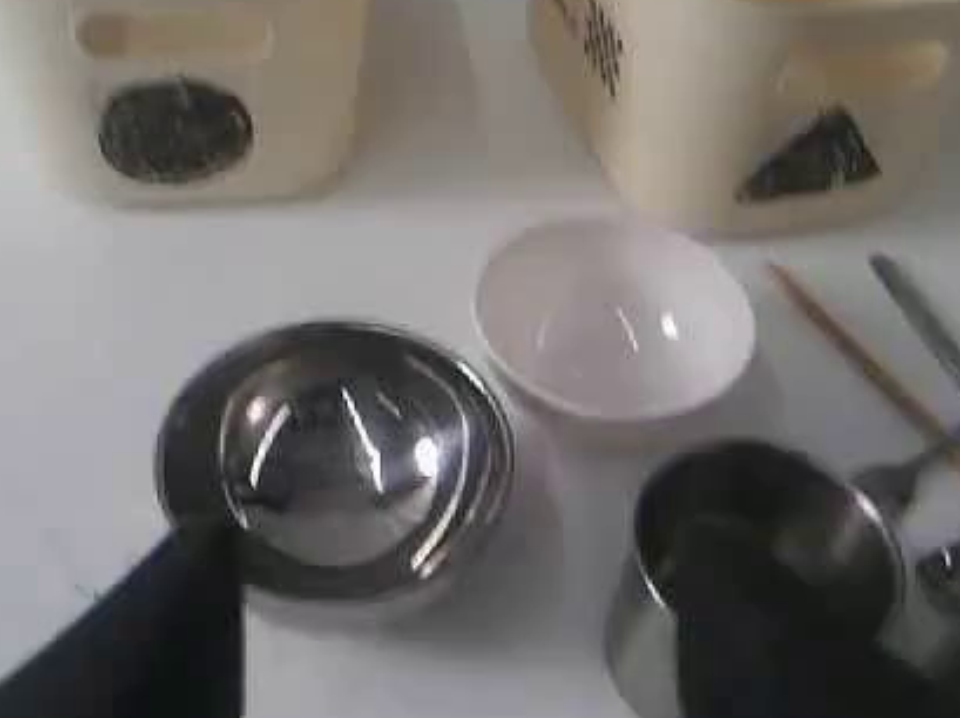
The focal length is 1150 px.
how far is the steel bowl at pixel (353, 444) in front of gripper along the direction its pointing
A. 275mm
B. 936mm
C. 413mm
D. 622mm

A.

Is the tool tip left of the steel bowl at pixel (353, 444)?
A. No
B. Yes

A.

